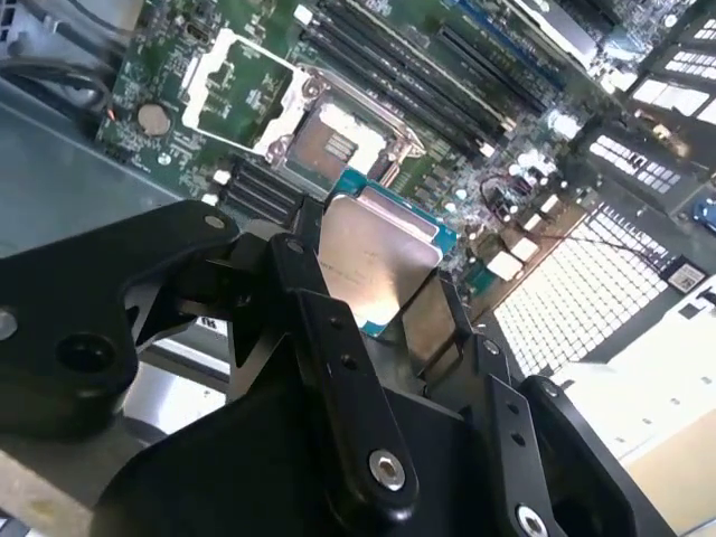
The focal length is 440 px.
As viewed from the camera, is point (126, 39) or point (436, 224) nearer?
point (436, 224)

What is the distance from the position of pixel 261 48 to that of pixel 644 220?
0.841 ft

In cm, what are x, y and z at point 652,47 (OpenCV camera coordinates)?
(19.2, -14.3, 28.5)

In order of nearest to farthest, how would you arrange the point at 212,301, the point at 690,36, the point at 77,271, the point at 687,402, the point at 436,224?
the point at 77,271
the point at 212,301
the point at 436,224
the point at 690,36
the point at 687,402

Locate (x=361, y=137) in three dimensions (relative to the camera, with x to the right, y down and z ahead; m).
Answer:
(0.003, -0.090, 0.306)

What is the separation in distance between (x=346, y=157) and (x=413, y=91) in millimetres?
63

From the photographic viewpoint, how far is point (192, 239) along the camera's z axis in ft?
0.308

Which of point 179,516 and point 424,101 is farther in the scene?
point 424,101

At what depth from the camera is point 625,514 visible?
0.269 feet

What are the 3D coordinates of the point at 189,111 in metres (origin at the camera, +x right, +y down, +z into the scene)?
(-0.100, -0.094, 0.263)

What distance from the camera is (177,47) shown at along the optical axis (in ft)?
0.902

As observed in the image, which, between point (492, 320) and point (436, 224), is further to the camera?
point (492, 320)

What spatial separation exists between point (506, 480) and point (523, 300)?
27.0 centimetres

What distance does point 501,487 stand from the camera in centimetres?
7.0

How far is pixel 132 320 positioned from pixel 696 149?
0.914 ft

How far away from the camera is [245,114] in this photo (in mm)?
298

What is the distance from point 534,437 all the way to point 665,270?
0.631ft

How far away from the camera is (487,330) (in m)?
0.341

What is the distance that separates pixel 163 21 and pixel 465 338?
0.268 m

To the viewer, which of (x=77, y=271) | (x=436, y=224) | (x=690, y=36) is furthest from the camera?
(x=690, y=36)

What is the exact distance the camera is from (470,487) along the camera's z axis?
7.4cm

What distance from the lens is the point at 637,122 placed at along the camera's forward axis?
0.245m

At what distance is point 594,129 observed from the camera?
1.016ft
